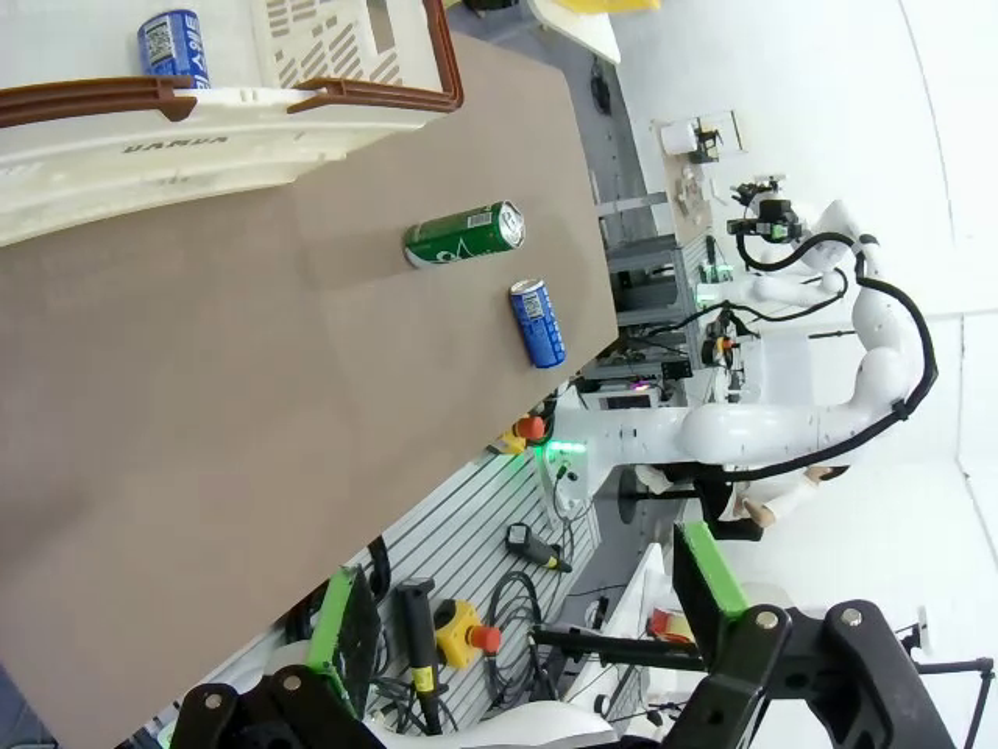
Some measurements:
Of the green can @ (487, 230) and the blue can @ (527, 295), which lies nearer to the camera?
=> the green can
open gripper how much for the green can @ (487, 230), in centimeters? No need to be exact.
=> approximately 5 cm
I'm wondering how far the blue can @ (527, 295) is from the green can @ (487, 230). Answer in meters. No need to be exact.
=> approximately 0.25 m
